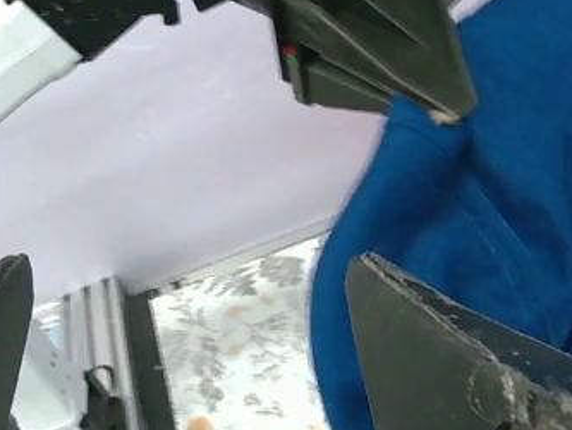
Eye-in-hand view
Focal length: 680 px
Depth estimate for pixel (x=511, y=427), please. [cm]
7.9 cm

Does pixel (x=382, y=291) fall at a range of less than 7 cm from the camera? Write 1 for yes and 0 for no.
0

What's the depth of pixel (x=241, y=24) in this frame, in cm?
77.3 cm

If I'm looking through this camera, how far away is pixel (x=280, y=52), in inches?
11.7 in

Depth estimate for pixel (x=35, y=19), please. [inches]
13.5 in

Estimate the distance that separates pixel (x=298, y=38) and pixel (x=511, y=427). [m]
0.224 m

